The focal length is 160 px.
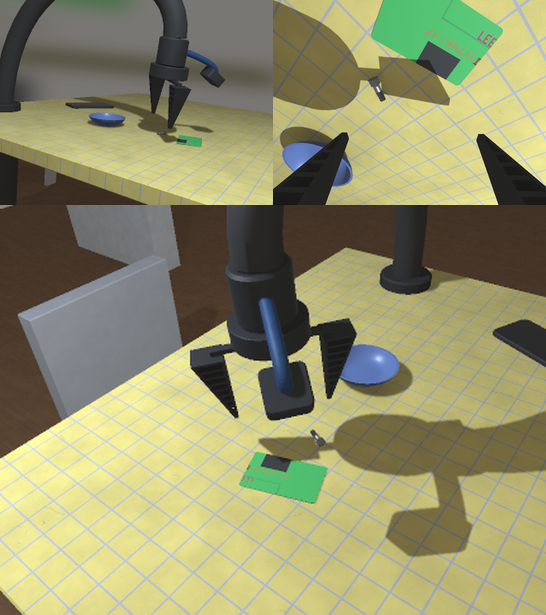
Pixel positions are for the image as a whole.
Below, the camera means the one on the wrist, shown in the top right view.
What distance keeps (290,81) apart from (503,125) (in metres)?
0.22

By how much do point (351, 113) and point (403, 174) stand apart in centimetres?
12.2

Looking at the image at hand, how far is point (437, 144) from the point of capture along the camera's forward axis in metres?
0.19

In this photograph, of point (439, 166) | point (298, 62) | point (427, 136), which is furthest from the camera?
point (439, 166)

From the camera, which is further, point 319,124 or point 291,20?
point 319,124

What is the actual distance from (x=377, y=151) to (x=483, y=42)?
173 mm

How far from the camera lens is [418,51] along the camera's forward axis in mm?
134

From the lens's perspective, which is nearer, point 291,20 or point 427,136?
point 291,20

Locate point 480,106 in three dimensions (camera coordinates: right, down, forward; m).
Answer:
(0.068, 0.004, 0.158)

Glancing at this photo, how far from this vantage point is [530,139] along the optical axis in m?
0.17

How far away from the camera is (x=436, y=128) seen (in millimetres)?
180

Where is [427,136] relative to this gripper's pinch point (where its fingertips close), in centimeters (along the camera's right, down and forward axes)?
(1.8, 1.2, 5.7)

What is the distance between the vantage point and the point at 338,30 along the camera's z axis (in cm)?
13.4

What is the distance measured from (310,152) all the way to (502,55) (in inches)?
10.13

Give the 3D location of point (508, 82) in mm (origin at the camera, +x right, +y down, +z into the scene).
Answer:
(84, -17, 140)

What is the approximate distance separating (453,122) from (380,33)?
111 mm

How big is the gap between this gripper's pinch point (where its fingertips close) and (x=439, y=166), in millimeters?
110

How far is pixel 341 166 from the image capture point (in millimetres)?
238

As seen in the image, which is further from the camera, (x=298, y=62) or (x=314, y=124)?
(x=314, y=124)

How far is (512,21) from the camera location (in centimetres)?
11.5

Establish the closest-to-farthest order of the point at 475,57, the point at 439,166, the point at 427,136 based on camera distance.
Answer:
the point at 475,57 → the point at 427,136 → the point at 439,166

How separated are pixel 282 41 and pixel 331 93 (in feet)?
0.20

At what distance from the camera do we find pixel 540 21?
0.371ft

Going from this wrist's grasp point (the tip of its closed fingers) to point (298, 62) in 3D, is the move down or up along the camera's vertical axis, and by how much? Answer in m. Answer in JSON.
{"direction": "up", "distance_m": 0.065}

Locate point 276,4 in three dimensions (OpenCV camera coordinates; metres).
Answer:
(-0.105, -0.076, 0.129)

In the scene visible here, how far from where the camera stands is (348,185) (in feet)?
0.91

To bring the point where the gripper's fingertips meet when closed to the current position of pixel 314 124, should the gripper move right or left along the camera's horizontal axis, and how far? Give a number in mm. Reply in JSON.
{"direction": "left", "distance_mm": 119}
